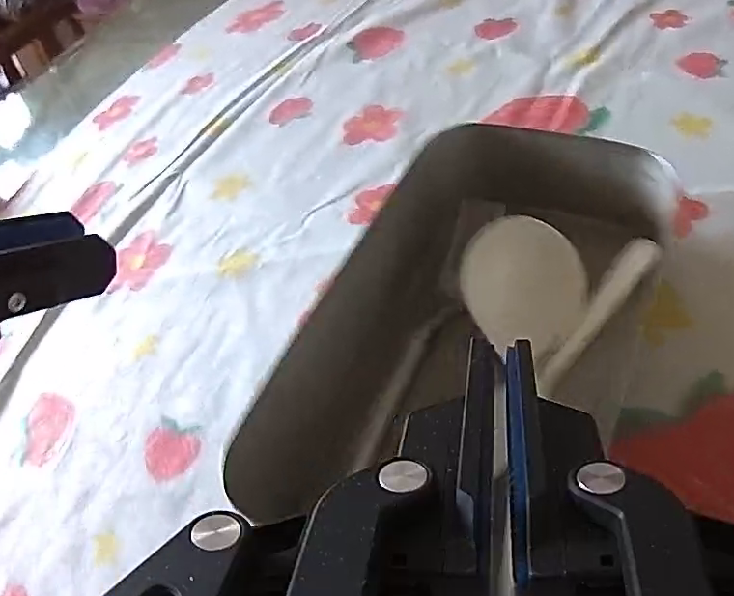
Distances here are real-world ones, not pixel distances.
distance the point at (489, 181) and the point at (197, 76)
Estimated: 36.0 centimeters.
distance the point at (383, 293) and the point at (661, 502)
Estimated: 20.8 centimeters.
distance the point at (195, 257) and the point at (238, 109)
Estimated: 16.1 centimeters.
